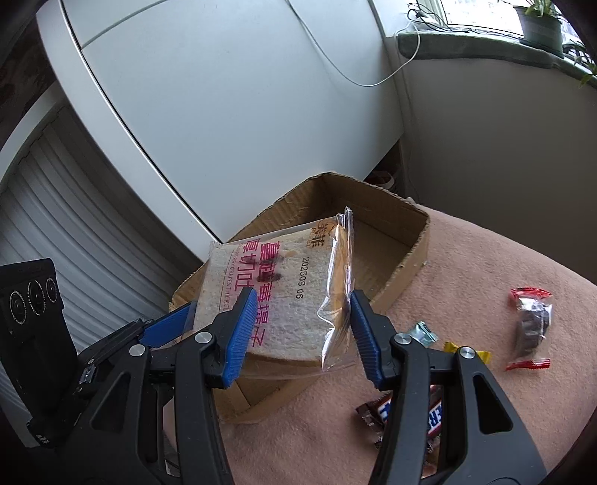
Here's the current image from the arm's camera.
Prompt: What is the distance between the camera and pixel [453, 69]?
(A) 35.0cm
(B) 155.8cm
(C) 73.8cm
Response: A

Prompt: For the pink cloth @ [485, 269] and the bread bag @ [276, 299], which is farther from the camera?
(A) the bread bag
(B) the pink cloth
Response: B

Prompt: Find the depth of pixel [285, 423].
(A) 16.1cm
(B) 29.7cm
Response: A

Prompt: Quick one: depth of the teal candy @ [422, 332]?
(A) 5.3cm
(B) 9.5cm
(C) 17.2cm
(D) 2.9cm
Response: C

